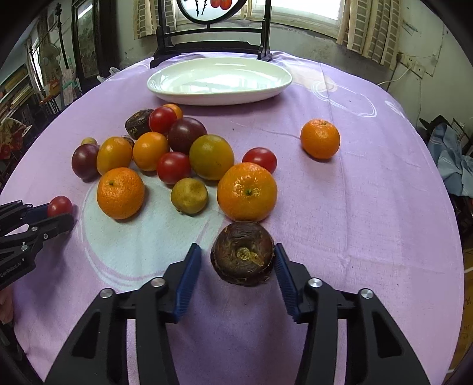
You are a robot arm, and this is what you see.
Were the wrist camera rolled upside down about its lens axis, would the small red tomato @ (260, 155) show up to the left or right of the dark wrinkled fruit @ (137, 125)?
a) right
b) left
b
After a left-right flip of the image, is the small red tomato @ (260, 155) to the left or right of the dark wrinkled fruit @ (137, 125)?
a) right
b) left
b
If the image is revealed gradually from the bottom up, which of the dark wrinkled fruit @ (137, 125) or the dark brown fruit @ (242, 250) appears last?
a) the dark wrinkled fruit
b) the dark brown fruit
a
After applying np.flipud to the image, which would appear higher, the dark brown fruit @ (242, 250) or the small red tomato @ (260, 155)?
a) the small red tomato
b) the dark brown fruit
b
